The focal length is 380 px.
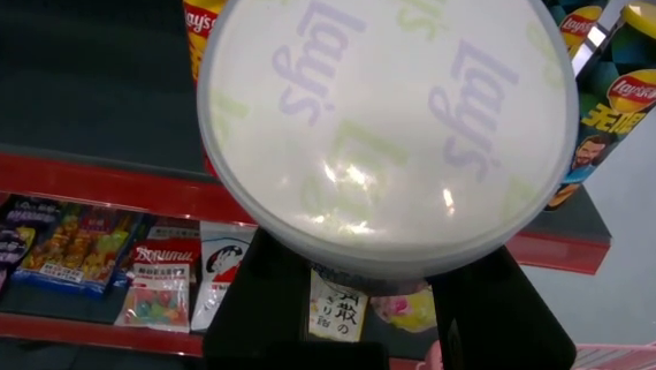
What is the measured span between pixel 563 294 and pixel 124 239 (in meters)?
1.56

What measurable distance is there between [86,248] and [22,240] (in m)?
0.13

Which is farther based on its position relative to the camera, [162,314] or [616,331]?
[616,331]

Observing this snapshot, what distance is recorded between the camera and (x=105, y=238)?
0.76 m

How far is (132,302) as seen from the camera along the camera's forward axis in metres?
0.70

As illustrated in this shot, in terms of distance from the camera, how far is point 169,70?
519 millimetres

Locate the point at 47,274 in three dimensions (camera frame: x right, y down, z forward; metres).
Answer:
(-0.506, 0.162, 0.698)

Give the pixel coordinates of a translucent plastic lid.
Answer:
(388, 110)

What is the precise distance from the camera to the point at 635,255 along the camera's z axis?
164.5cm

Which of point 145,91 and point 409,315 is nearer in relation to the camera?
point 145,91

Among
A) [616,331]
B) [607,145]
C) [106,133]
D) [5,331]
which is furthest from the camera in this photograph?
[616,331]

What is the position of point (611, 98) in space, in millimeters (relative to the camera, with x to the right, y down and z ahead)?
(251, -76, 330)

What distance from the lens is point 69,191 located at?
1.255ft

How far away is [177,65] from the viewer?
531mm

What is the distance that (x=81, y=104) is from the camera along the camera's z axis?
44.5 cm

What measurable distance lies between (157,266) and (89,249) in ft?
0.45

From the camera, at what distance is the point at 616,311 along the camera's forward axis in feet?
4.84

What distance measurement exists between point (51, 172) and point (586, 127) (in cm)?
51.5
